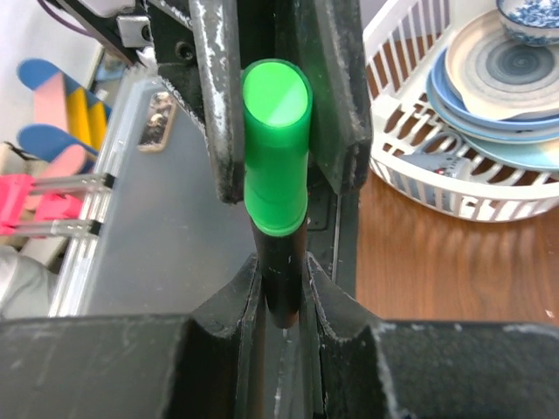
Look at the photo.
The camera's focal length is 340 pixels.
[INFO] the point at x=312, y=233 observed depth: 54.0 cm.
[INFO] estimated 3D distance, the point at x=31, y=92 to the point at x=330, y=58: 269.7 cm.
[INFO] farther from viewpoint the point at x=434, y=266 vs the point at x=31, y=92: The point at x=31, y=92.
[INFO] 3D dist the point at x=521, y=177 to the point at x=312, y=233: 28.8 cm.
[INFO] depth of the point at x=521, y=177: 42.7 cm.
